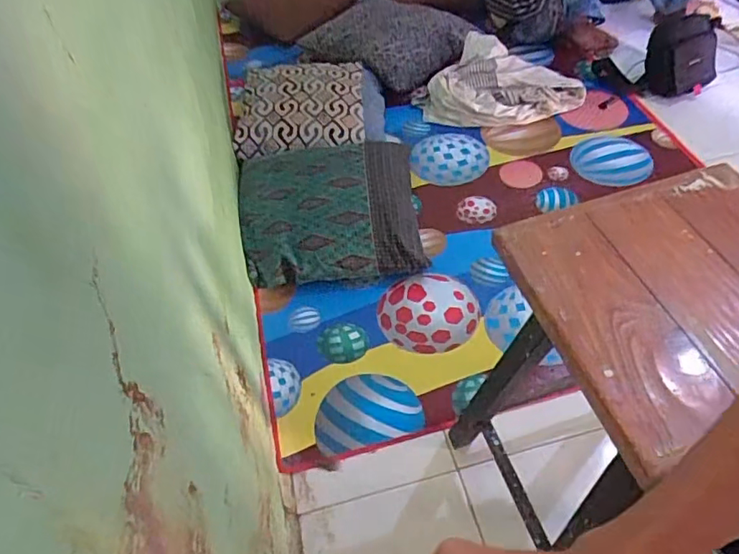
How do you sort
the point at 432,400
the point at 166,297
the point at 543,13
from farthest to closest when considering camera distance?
the point at 543,13 > the point at 432,400 > the point at 166,297

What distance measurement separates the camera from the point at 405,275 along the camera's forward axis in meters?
1.24

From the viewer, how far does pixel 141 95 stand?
1097mm

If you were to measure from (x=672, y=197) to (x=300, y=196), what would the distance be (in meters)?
0.83

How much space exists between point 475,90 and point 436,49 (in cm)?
25.5

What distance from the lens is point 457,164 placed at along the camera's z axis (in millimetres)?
1499

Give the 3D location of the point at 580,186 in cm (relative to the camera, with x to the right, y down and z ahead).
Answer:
(55.9, -24.1, 144.8)

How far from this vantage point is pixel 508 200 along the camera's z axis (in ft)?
4.64

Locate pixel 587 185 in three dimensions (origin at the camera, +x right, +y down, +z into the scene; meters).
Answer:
(0.576, -0.242, 1.444)

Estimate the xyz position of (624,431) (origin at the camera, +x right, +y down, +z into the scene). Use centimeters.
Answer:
(21.3, 12.9, 45.5)

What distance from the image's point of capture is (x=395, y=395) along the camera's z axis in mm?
1075

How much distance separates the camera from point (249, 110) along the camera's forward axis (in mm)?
1584

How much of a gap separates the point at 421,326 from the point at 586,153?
2.244ft

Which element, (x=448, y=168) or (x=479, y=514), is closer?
(x=479, y=514)

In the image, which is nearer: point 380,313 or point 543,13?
point 380,313

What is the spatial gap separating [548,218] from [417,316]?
62.5 centimetres

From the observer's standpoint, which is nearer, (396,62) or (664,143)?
(664,143)

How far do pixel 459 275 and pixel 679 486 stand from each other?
3.094 ft

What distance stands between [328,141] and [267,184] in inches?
9.41

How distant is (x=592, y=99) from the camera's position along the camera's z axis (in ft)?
5.21

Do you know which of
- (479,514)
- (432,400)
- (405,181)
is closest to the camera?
(479,514)

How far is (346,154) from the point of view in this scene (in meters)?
1.38

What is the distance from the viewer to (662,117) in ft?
5.12
